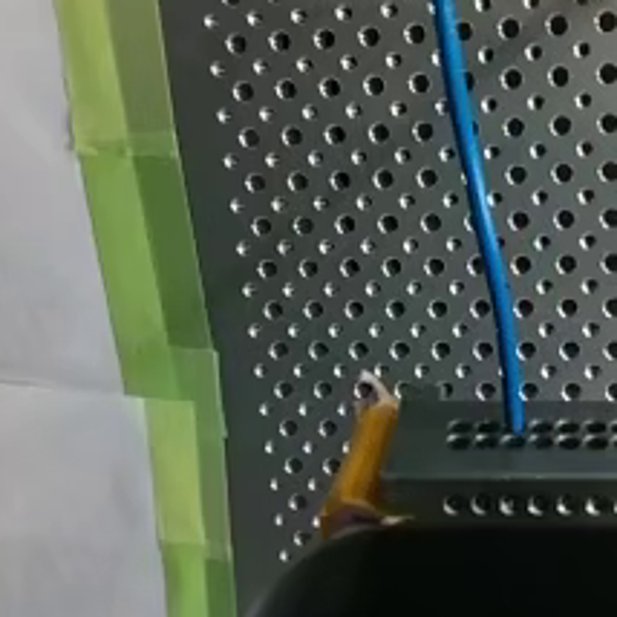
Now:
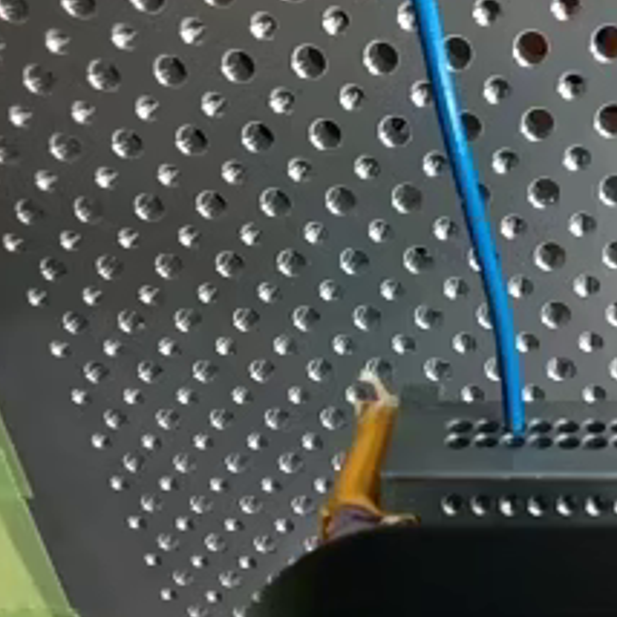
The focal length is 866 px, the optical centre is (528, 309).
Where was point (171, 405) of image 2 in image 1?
out of view
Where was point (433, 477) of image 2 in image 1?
moved
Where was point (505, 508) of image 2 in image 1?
moved
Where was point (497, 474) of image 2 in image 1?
moved
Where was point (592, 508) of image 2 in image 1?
moved
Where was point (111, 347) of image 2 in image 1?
out of view
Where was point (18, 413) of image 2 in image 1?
out of view
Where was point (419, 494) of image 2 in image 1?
on the gripper
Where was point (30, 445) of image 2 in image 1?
out of view
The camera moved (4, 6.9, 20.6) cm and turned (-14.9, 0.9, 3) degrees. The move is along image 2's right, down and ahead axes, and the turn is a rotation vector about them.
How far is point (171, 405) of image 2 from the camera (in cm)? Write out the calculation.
In image 1: out of view, so can't triangulate
Depth by eye ≈ 30.3 cm
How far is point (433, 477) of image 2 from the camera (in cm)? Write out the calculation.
In image 1: it moved, so can't triangulate
Depth by eye ≈ 10.5 cm
